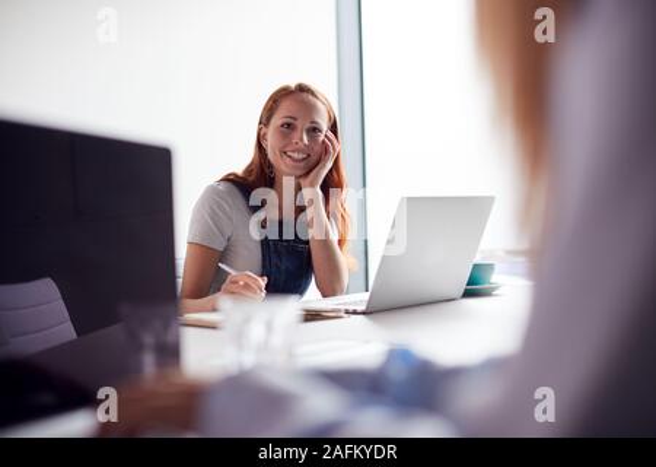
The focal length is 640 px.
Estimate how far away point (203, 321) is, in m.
1.078
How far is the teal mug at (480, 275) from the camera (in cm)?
143.8
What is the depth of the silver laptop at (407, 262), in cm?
115.7
